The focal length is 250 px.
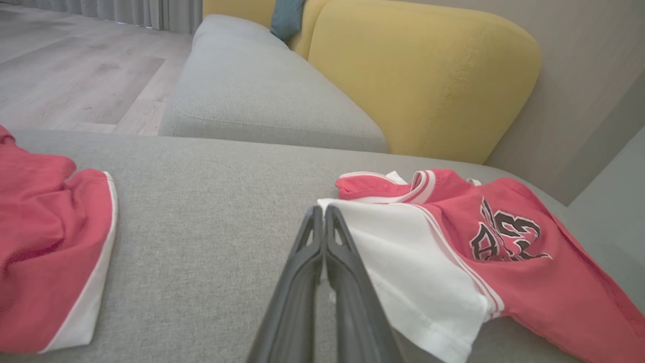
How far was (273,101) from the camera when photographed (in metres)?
0.592

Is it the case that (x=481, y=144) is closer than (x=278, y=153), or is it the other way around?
(x=278, y=153)

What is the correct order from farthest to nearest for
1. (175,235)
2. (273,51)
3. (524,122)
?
(273,51)
(524,122)
(175,235)

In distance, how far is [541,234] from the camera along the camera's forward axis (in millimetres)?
289

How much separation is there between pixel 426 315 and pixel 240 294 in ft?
0.407

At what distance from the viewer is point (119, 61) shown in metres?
1.587

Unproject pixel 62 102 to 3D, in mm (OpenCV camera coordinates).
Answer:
(-1145, -400, 1019)

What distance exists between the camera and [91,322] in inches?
5.32

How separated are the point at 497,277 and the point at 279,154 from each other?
11.85 inches

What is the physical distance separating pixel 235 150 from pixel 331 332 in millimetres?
273

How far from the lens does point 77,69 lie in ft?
4.349

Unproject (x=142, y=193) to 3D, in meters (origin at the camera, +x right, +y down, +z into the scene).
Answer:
(-0.172, 0.000, 0.231)

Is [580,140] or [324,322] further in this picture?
[580,140]

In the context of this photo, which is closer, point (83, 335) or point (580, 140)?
point (83, 335)

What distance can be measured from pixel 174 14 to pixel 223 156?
3.447m

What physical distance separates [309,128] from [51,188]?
466mm

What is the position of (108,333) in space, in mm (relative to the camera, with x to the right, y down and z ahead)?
(-127, 83, 139)

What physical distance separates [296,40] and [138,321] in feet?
5.944

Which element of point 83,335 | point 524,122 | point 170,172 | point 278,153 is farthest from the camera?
point 524,122

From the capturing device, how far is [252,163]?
32.3 cm

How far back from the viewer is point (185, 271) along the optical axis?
0.179m

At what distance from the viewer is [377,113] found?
80.4 centimetres

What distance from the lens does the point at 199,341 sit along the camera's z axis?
149mm
